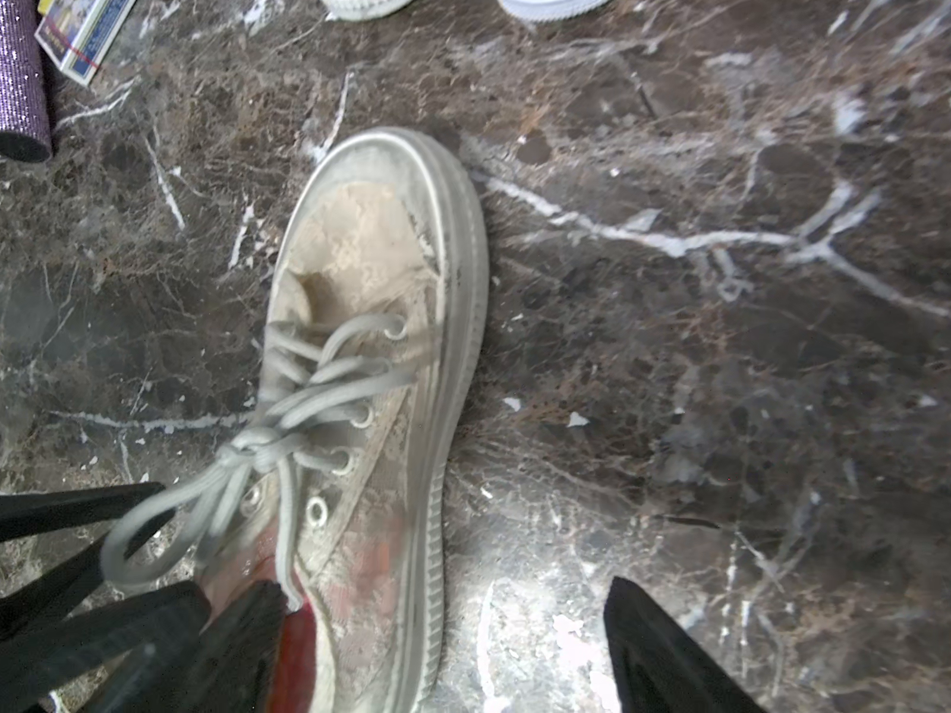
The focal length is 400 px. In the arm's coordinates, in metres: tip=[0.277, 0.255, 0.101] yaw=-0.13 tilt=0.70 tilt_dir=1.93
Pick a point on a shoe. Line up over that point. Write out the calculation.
Shoe: pixel (377, 303)
Where the gripper would land: (517, 518)
Offset right in the picture ≈ -0.043 m
Offset up in the picture ≈ 0.081 m
Picture right, in the arm's axes = (cos(yaw), sin(yaw)) = (cos(-0.13), sin(-0.13)) = (0.992, -0.130)
Picture up, in the arm's axes = (-sin(yaw), cos(yaw)) = (0.130, 0.992)
Move = offset right · picture right + offset up · picture up = -0.043 · (0.992, -0.130) + 0.081 · (0.130, 0.992) = (-0.032, 0.086) m
New position = tip + move = (0.277, 0.255) + (-0.032, 0.086) = (0.245, 0.341) m
Distance to move = √((-0.032)² + 0.086²) = 0.092 m
Lined up before the move (within 0.02 m)? 0.092 ≥ 0.02, so no
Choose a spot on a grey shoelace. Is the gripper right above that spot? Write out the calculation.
Grey shoelace: pixel (329, 392)
Where the gripper would land: (517, 518)
Offset right in the picture ≈ -0.043 m
Offset up in the picture ≈ 0.047 m
Picture right, in the arm's axes = (cos(yaw), sin(yaw)) = (cos(-0.13), sin(-0.13)) = (0.992, -0.130)
Picture up, in the arm's axes = (-sin(yaw), cos(yaw)) = (0.130, 0.992)
Move = offset right · picture right + offset up · picture up = -0.043 · (0.992, -0.130) + 0.047 · (0.130, 0.992) = (-0.037, 0.052) m
New position = tip + move = (0.277, 0.255) + (-0.037, 0.052) = (0.240, 0.307) m
Distance to move = √((-0.037)² + 0.052²) = 0.064 m
Lined up (within 0.02 m)? 0.064 ≥ 0.02, so no
